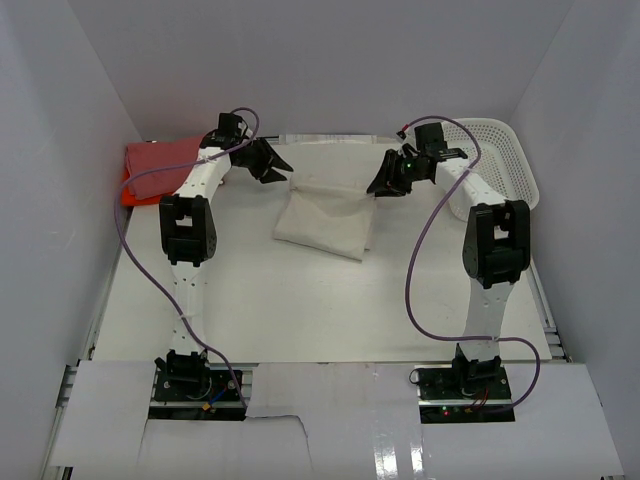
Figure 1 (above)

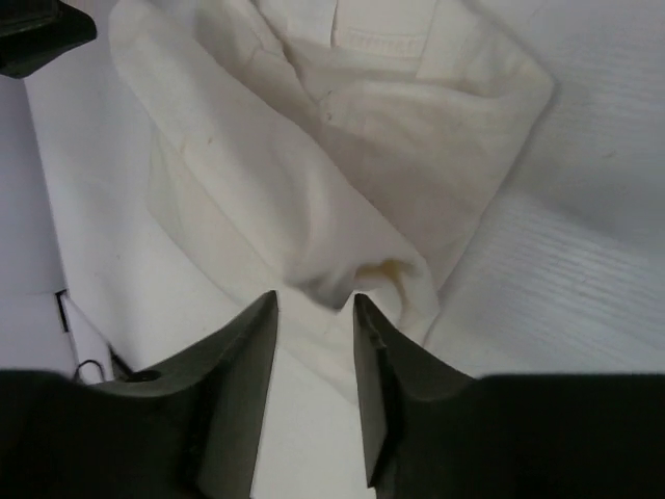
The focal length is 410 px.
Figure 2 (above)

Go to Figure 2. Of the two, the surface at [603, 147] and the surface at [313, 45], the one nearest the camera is the surface at [603, 147].
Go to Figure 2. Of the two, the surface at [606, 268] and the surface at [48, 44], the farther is the surface at [48, 44].
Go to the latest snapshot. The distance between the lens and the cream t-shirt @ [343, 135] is 248 mm.
